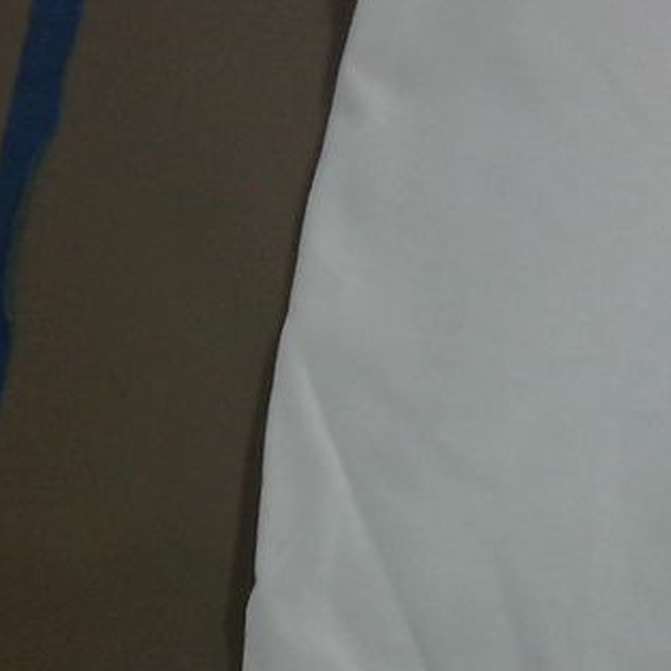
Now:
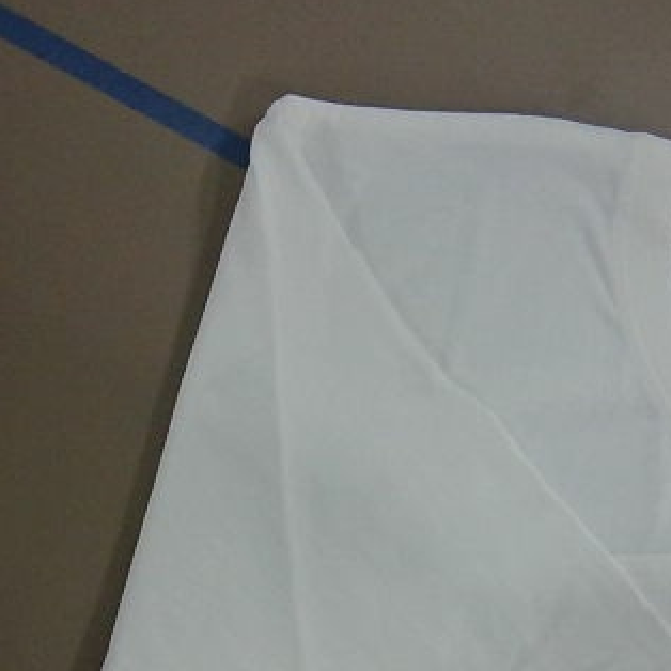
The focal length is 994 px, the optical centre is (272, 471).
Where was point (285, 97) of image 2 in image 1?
out of view
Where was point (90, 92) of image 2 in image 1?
out of view
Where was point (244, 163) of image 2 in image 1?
out of view
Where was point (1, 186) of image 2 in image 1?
out of view
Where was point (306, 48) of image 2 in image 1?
out of view
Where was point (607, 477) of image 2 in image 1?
out of view
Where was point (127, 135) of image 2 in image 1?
out of view
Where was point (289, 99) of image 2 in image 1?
out of view
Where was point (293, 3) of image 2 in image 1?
out of view
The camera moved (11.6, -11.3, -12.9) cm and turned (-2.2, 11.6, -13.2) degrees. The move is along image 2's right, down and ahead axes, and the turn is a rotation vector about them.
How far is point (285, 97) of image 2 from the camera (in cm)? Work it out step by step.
In image 1: out of view, so can't triangulate
Depth ≈ 35.4 cm
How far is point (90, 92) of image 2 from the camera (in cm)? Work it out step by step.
In image 1: out of view, so can't triangulate
Depth ≈ 33.7 cm
